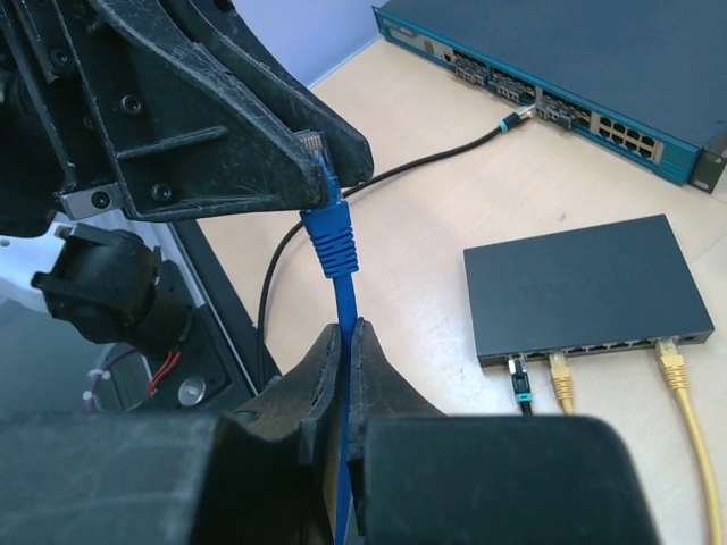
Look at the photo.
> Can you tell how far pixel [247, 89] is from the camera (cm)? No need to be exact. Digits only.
13
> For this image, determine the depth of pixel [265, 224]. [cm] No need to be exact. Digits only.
52
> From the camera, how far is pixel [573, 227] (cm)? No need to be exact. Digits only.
39
